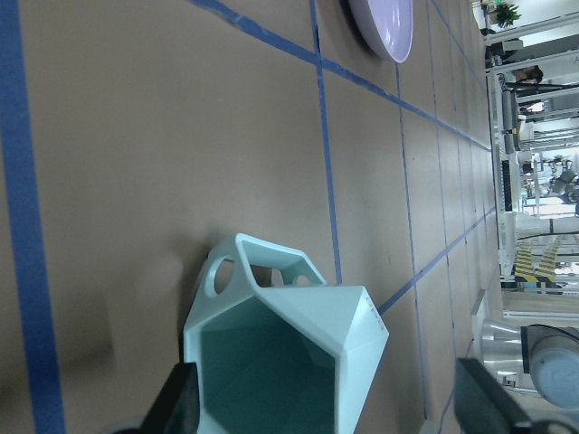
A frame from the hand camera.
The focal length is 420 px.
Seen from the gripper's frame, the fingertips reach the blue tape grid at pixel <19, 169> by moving 10.3 centimeters left, 7.6 centimeters up and 1.4 centimeters back.
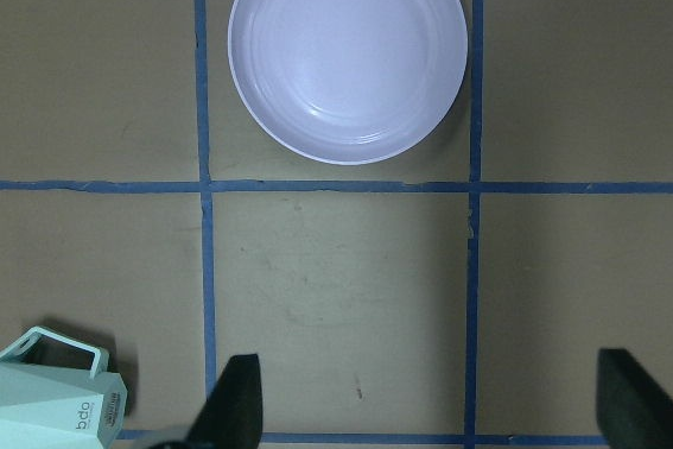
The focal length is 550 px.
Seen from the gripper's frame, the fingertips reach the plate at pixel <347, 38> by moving 4.6 centimeters left, 13.2 centimeters up and 33.7 centimeters forward.
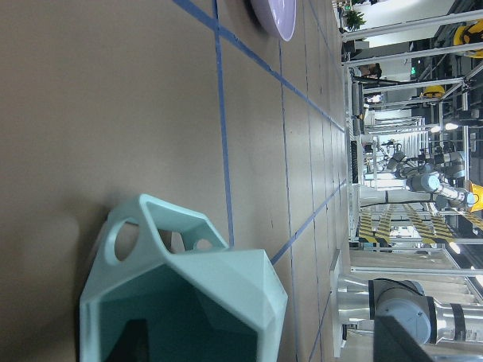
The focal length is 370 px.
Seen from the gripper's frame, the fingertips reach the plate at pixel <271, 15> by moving 2.8 centimeters right, 21.4 centimeters up and 24.8 centimeters forward.
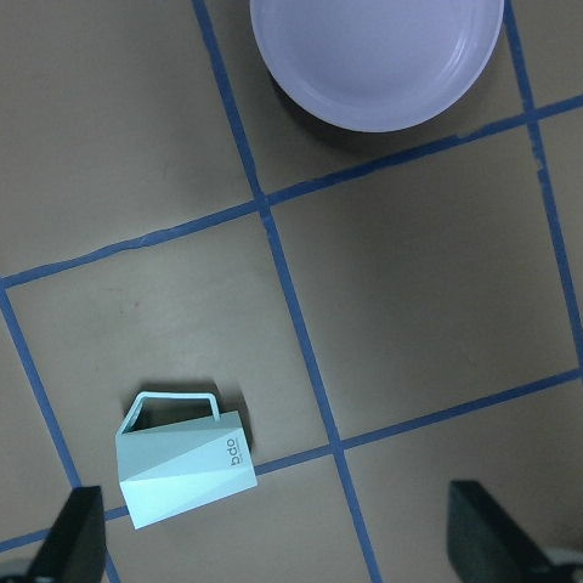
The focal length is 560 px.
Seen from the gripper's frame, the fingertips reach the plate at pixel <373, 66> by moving 10.5 centimeters right, 21.0 centimeters up and 33.4 centimeters forward.
